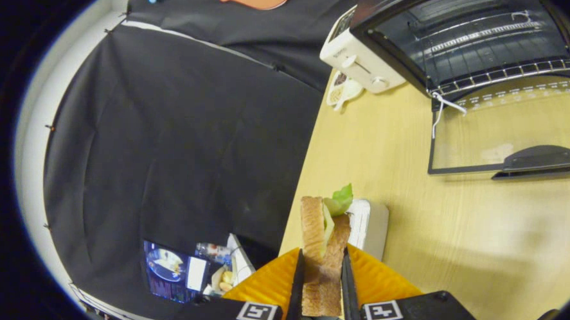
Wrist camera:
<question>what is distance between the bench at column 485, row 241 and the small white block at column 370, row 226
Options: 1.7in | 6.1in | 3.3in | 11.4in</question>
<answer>6.1in</answer>
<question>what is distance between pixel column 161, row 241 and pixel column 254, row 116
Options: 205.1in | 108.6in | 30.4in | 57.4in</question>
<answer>30.4in</answer>
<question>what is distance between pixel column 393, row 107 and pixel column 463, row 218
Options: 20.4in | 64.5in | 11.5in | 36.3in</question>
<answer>11.5in</answer>
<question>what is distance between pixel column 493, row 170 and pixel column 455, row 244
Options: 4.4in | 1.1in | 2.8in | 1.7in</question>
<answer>4.4in</answer>
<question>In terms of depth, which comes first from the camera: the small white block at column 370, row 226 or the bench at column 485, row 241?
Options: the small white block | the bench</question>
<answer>the bench</answer>
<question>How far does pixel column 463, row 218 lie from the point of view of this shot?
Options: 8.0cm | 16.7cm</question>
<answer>16.7cm</answer>
